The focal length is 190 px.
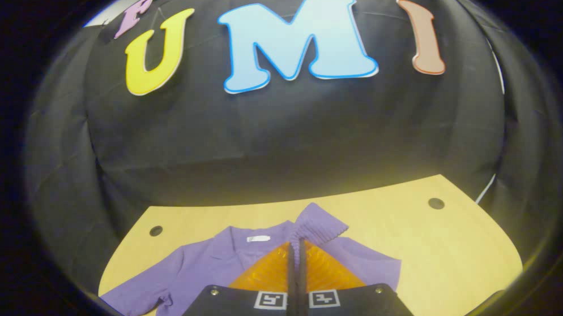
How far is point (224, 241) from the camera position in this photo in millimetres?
378

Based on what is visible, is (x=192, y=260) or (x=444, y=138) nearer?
(x=192, y=260)

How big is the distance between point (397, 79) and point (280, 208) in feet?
1.600

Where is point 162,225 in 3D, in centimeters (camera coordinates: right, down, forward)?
(-38.8, 23.8, 45.6)

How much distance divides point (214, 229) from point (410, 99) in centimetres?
63.5

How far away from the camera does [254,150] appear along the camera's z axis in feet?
1.467

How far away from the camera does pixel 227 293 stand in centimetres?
6.0

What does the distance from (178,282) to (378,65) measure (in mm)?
693

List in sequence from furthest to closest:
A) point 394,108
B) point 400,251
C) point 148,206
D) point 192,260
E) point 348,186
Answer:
1. point 148,206
2. point 348,186
3. point 394,108
4. point 192,260
5. point 400,251

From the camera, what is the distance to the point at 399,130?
390mm

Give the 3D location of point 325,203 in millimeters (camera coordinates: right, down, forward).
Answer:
(117, 140, 465)

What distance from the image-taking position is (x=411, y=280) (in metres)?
0.186

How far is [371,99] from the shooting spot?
358 millimetres

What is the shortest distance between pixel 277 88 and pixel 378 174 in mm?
367

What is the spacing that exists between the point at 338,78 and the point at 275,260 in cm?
38.2

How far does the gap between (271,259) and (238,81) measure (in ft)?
1.328

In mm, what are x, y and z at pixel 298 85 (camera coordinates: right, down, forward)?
(35, -179, 363)

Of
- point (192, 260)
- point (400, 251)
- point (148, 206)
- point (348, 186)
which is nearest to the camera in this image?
point (400, 251)

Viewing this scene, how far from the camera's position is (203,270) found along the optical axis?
29.4 centimetres

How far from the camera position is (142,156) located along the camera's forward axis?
0.511 metres

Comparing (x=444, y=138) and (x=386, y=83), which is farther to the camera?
(x=444, y=138)

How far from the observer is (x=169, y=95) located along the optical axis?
16.65 inches

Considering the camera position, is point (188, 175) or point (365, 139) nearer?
point (365, 139)
